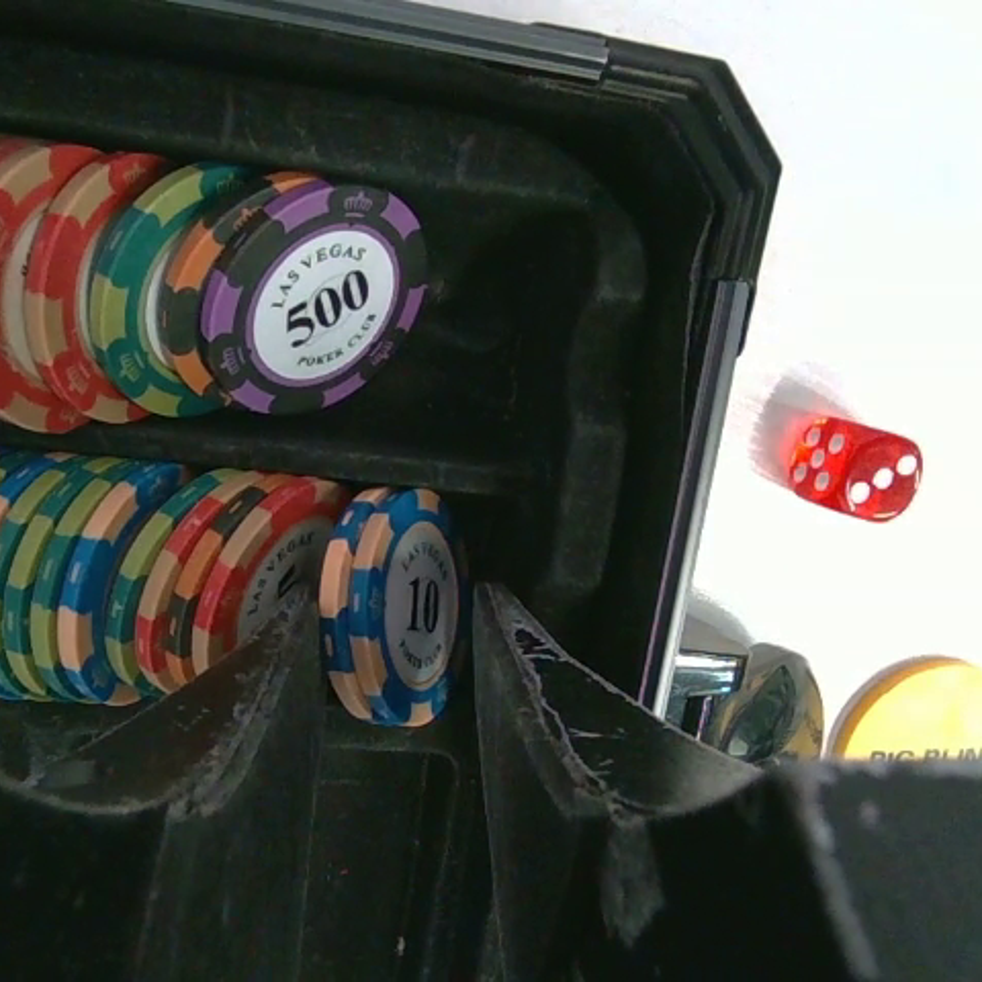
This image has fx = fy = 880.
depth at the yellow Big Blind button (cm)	20
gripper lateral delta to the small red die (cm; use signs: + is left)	-9
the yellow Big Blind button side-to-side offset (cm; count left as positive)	-12
